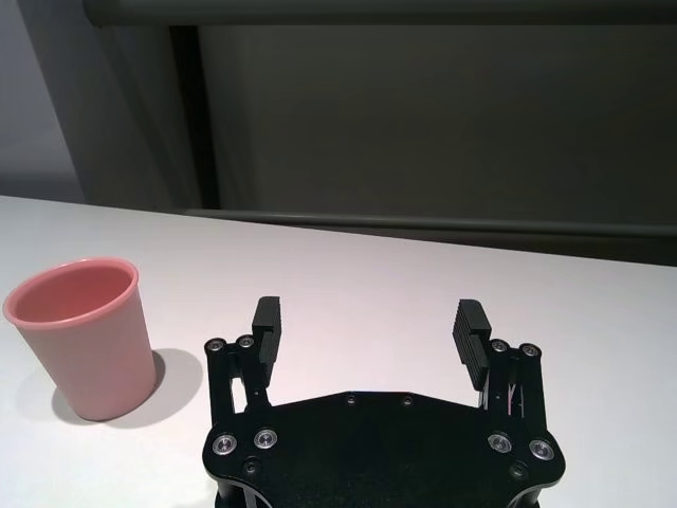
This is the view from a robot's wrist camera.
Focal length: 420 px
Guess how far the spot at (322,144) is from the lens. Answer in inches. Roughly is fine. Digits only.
35
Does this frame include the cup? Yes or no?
Yes.
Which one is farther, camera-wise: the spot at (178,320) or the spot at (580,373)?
spot at (178,320)
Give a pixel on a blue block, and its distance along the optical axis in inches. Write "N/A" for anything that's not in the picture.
N/A
